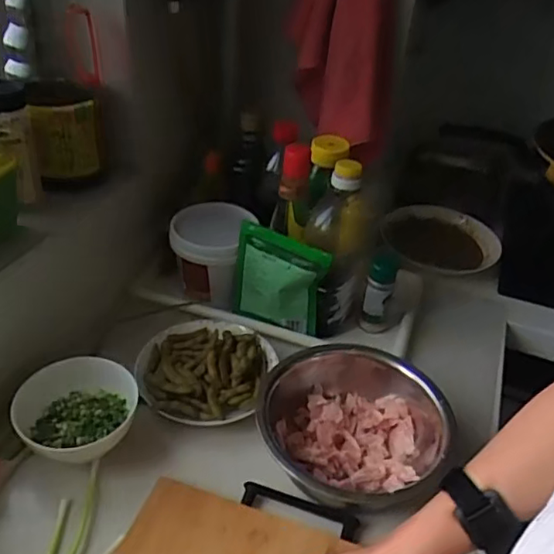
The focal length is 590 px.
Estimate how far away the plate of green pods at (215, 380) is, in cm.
75.7
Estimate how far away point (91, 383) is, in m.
0.62
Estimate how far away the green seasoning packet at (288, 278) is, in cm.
80.4
